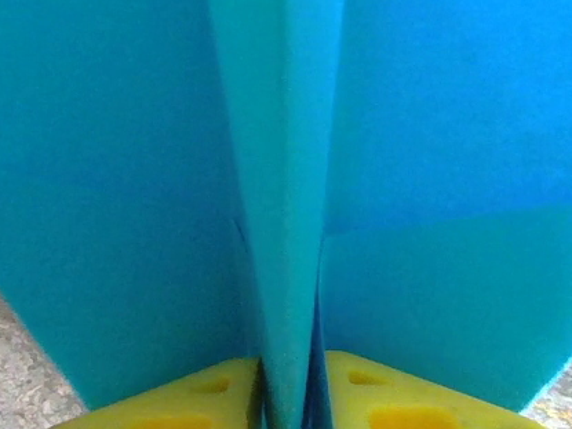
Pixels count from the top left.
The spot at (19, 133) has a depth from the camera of 7 cm.
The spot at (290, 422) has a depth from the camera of 8 cm.
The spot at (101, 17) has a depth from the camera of 7 cm.
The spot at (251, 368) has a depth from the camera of 9 cm.
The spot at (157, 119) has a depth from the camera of 7 cm.
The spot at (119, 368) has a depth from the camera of 9 cm.
